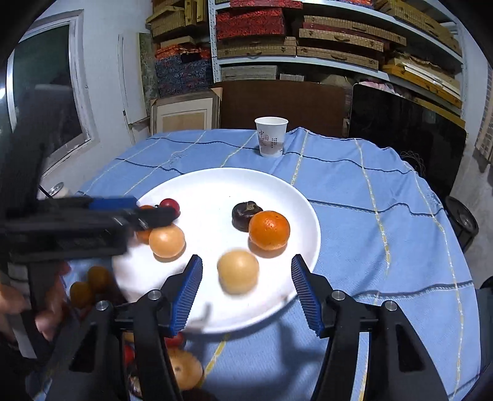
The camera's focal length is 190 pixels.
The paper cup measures 2.2 inches across.
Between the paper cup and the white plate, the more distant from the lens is the paper cup.
